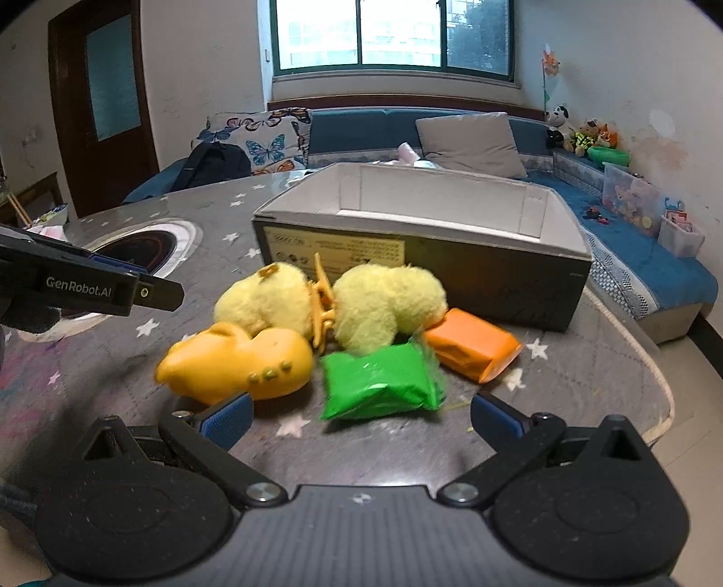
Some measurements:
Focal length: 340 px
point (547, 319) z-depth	0.24 m
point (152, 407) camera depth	0.20 m
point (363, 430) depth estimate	0.19 m
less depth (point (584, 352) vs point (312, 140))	point (584, 352)
